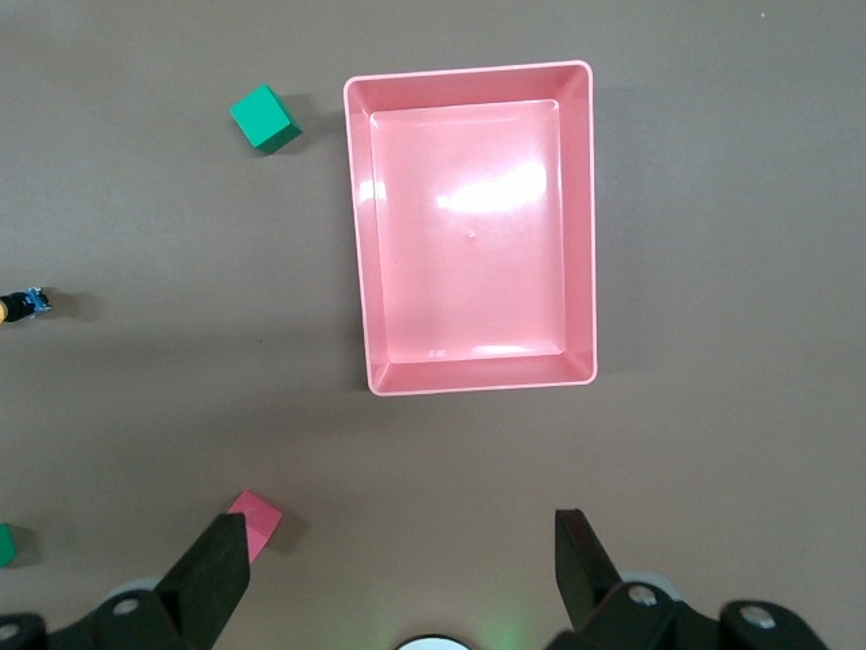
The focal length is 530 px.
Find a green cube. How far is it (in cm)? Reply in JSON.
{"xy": [260, 114], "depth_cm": 55.8}
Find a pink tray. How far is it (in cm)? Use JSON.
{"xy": [470, 161], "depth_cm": 60.5}
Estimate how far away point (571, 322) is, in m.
0.613
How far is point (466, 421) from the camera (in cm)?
66.2
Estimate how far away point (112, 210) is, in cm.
62.7
